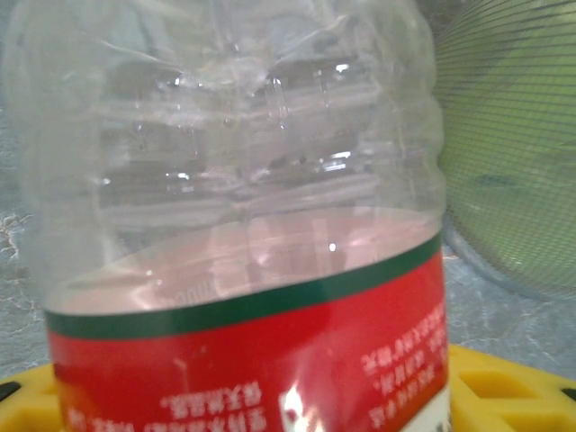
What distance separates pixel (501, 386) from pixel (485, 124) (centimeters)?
~14.2 centimetres

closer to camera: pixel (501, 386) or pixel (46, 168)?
pixel (501, 386)

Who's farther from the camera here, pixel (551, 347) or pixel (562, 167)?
pixel (551, 347)

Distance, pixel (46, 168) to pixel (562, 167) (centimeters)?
~24.3 centimetres

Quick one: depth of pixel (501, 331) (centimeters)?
~22.2 centimetres

